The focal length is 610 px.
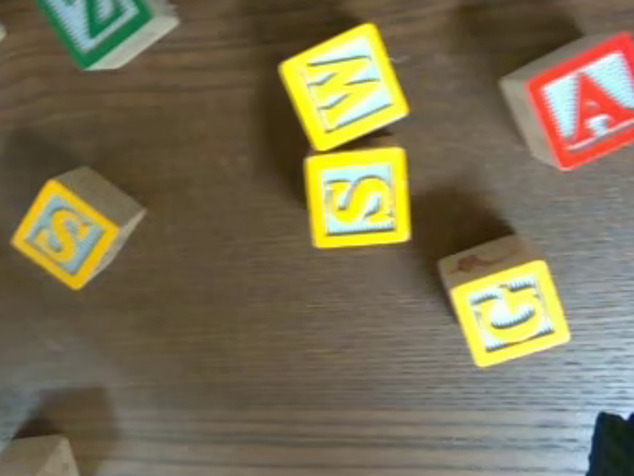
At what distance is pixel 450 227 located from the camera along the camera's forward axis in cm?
22.8

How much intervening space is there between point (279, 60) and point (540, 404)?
16.5cm

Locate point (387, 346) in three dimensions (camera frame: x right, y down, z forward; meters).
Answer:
(0.027, 0.043, 0.242)

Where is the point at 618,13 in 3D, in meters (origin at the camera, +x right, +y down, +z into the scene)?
(0.097, -0.073, 0.207)

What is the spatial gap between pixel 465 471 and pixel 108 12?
0.725 ft

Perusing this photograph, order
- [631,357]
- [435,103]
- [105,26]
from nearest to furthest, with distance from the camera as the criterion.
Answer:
[105,26] → [435,103] → [631,357]

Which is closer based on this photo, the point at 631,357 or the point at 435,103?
the point at 435,103

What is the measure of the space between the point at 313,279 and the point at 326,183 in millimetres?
54

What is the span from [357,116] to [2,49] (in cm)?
13.9

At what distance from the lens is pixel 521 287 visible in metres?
0.201

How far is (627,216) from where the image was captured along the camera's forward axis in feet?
0.737

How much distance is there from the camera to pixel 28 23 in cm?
21.3

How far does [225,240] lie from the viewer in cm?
23.3

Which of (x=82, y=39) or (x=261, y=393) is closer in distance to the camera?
(x=82, y=39)

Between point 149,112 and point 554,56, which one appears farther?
point 149,112

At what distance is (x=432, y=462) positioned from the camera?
10.06 inches

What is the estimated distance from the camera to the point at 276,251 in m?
0.234

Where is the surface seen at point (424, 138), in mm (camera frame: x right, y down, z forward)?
(37, -35, 220)

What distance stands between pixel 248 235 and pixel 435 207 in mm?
70

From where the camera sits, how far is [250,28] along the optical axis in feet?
0.693

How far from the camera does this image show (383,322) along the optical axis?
0.786 ft

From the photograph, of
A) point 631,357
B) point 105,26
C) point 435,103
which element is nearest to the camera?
point 105,26
